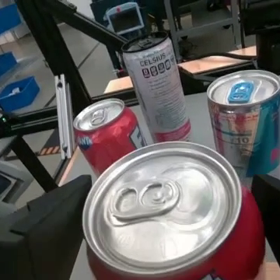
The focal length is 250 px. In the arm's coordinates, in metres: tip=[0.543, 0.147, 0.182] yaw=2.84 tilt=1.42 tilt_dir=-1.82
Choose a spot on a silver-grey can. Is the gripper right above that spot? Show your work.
Silver-grey can: at (157, 77)
Going straight down, the gripper lands at: (167, 184)
Gap right in the image ≈ 0.002 m
Gap up in the image ≈ 0.188 m
Image right, in the arm's axes = (cos(yaw), sin(yaw)) = (cos(2.84), sin(2.84)) = (-0.955, 0.297)
Image up, in the arm's axes = (-sin(yaw), cos(yaw)) = (-0.297, -0.955)
Move = gap right × image right + gap up × image up = 0.002 × (-0.955, 0.297) + 0.188 × (-0.297, -0.955) = (-0.058, -0.179) m
Target = tip + move = (0.543, 0.147) + (-0.058, -0.179) = (0.485, -0.032) m
Distance to move = √((-0.058)² + (-0.179)²) = 0.188 m
Lined up (within 0.02 m)? 0.188 ≥ 0.02, so no
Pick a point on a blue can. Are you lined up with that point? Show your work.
Blue can: at (246, 117)
Going straight down, the gripper lands at: (167, 184)
Gap right in the image ≈ 0.057 m
Gap up in the image ≈ 0.073 m
Image right, in the arm's axes = (cos(yaw), sin(yaw)) = (cos(2.84), sin(2.84)) = (-0.955, 0.297)
Image up, in the arm's axes = (-sin(yaw), cos(yaw)) = (-0.297, -0.955)
Move = gap right × image right + gap up × image up = 0.057 × (-0.955, 0.297) + 0.073 × (-0.297, -0.955) = (-0.076, -0.053) m
Target = tip + move = (0.543, 0.147) + (-0.076, -0.053) = (0.467, 0.094) m
Distance to move = √((-0.076)² + (-0.053)²) = 0.093 m
Lined up (within 0.02 m)? 0.093 ≥ 0.02, so no
